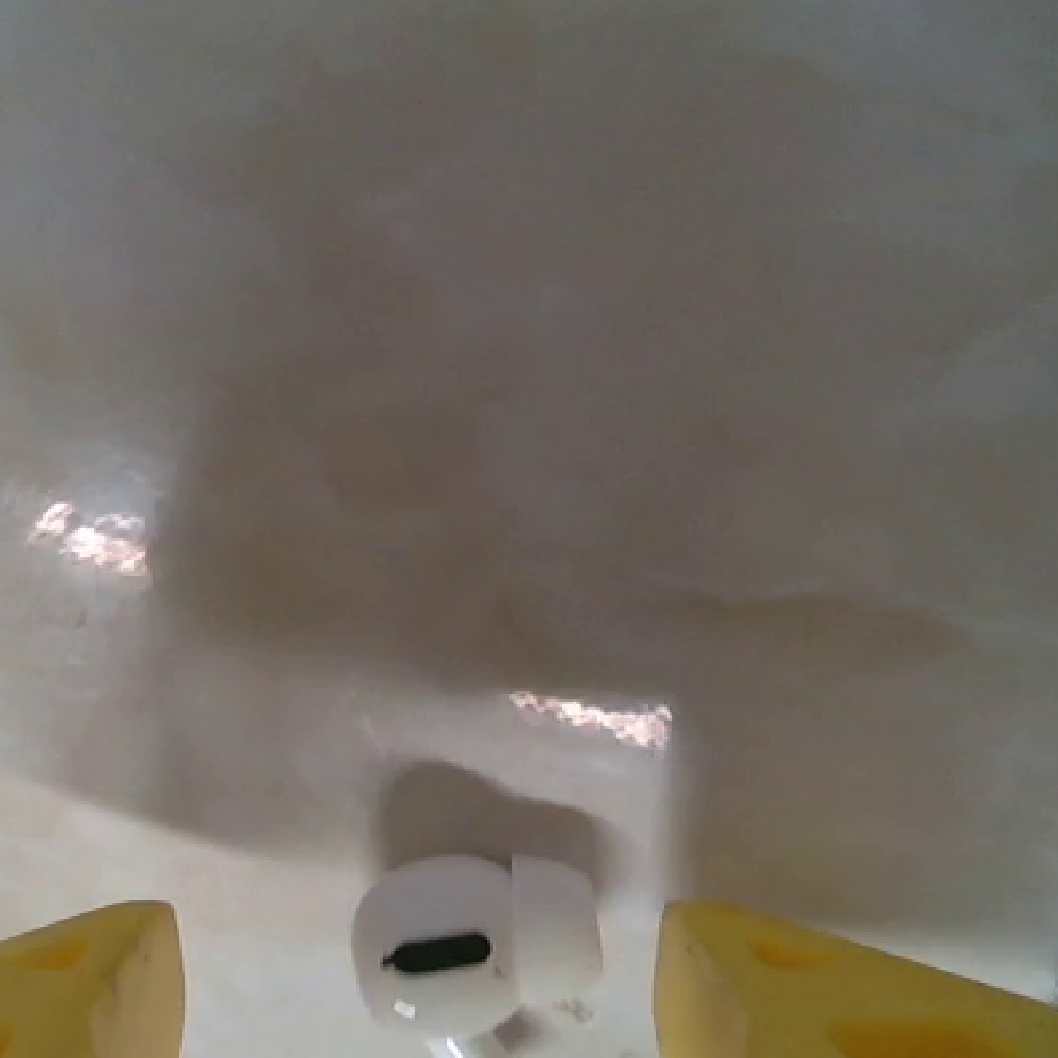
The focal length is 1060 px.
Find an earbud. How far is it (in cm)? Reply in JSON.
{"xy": [475, 941], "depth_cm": 8.8}
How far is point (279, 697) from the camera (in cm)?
9.5
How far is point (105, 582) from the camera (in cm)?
9.2
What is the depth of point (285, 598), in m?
0.090
